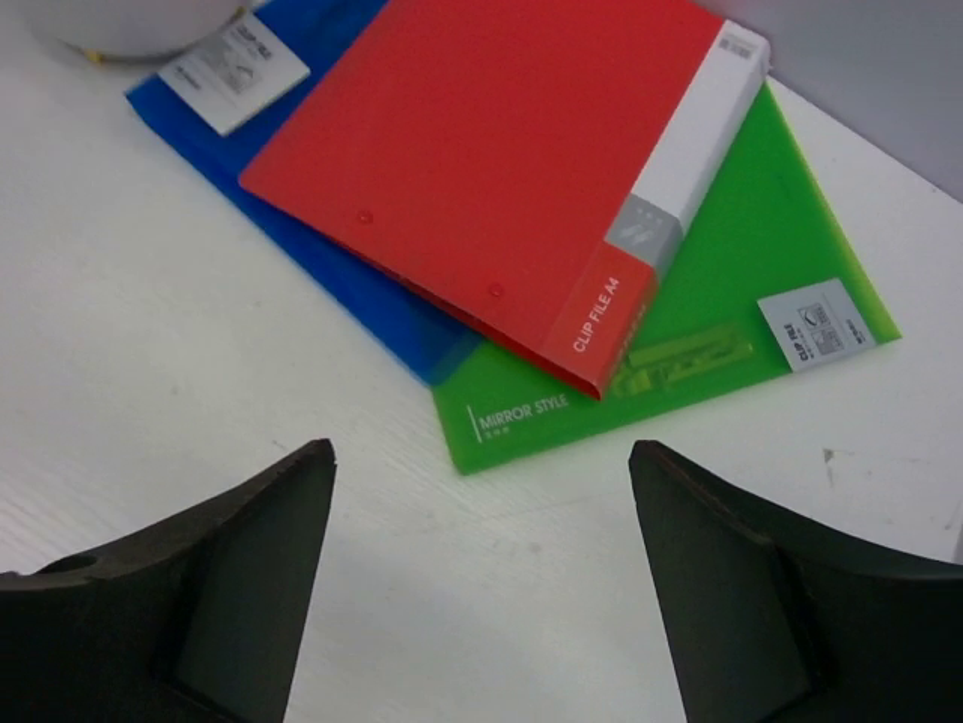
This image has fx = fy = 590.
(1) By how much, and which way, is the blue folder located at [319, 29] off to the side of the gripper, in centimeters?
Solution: From here, 10.3 cm to the left.
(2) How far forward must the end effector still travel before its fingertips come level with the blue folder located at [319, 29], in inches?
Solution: Looks like 12.9 in.
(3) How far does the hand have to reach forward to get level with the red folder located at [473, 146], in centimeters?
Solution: 26.4 cm more.
